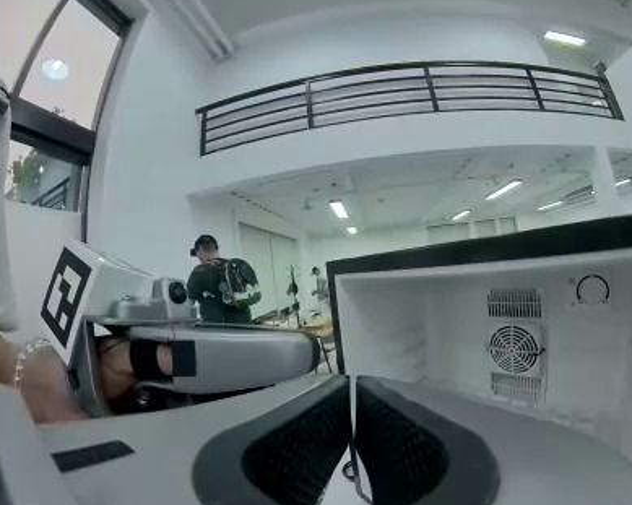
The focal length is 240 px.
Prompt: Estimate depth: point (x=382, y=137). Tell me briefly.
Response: 2.51 m or so.

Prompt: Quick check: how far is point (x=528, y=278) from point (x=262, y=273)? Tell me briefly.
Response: My estimate is 5.13 m.

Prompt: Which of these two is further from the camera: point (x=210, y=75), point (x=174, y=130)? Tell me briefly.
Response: Point (x=210, y=75), by depth.

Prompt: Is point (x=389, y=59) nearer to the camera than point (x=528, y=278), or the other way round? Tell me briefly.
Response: It looks like point (x=528, y=278) is nearer.

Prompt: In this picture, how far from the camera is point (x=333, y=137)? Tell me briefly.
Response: Roughly 2.65 m from the viewpoint.

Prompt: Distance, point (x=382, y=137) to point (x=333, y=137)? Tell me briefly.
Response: approx 0.55 m

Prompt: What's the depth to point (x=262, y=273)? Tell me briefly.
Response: 5.19 m.

